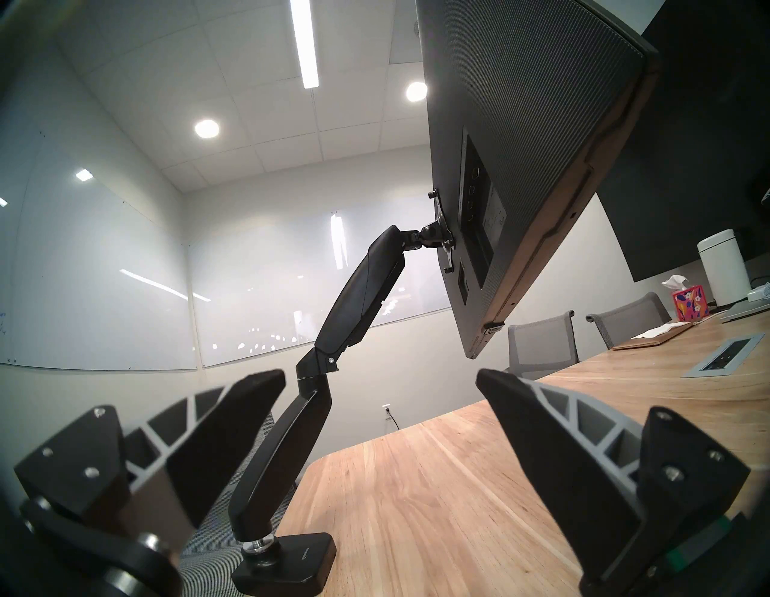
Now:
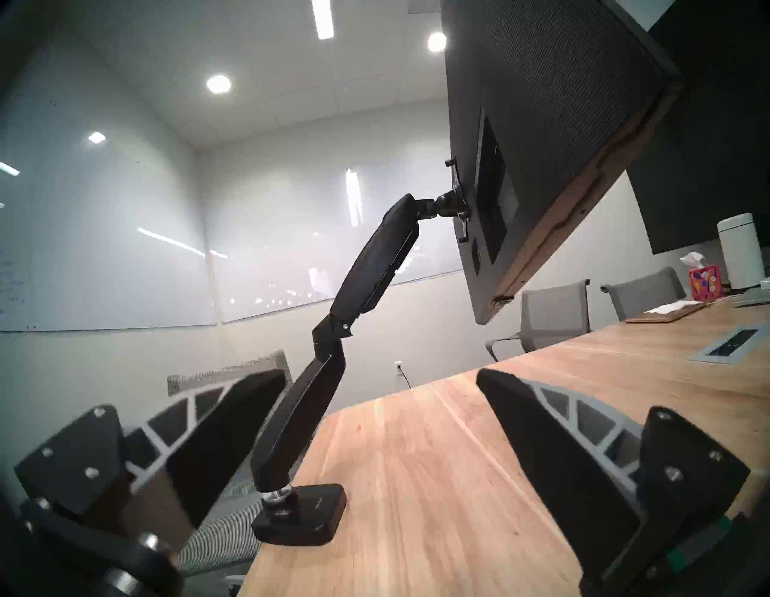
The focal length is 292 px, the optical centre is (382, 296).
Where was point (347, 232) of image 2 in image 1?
[332, 274]
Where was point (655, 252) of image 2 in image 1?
[636, 279]
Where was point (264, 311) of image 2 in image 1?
[246, 355]
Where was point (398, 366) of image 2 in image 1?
[387, 409]
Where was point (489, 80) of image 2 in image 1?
[470, 102]
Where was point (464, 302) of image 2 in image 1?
[452, 340]
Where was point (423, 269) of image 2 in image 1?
[409, 309]
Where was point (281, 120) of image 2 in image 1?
[267, 166]
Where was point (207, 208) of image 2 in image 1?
[191, 251]
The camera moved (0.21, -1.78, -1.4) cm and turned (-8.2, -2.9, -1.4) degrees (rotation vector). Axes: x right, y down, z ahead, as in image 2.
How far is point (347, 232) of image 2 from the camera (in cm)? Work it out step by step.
In image 1: (332, 274)
Lens distortion: small
Without the rotation = (332, 274) rotated by (8.2, 2.9, 1.4) degrees = (347, 230)
Disparity in y = 230 - 232 = -2 px, too small to triangulate
Depth by eye ≈ 273.4 cm
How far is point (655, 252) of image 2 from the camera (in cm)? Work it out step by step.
In image 1: (636, 279)
Lens distortion: too large to triangulate
Depth by eye ≈ 127.0 cm
